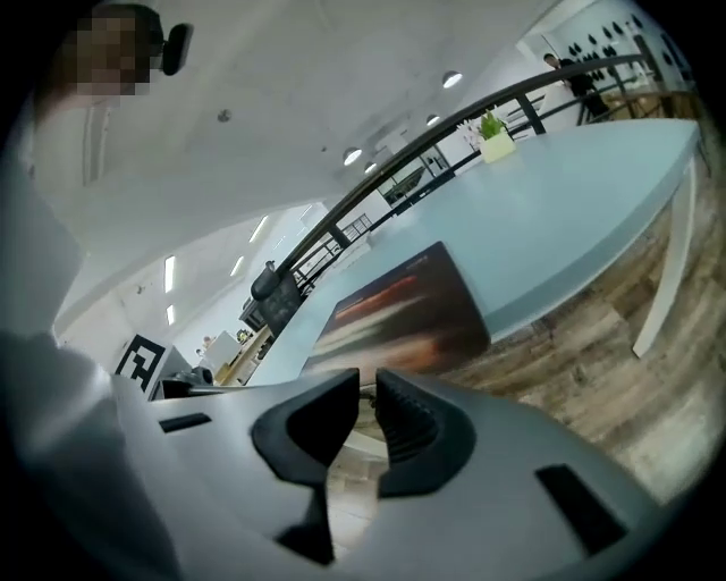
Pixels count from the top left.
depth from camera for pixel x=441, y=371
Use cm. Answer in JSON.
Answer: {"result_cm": 10.6}
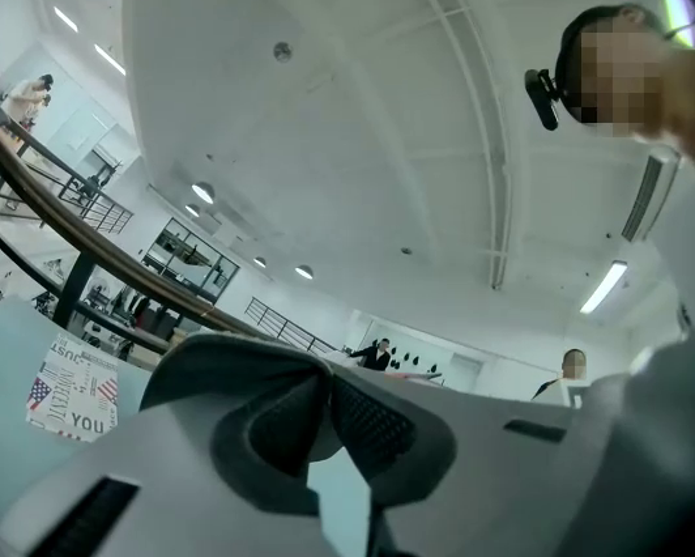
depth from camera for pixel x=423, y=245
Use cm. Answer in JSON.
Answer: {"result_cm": 369.6}
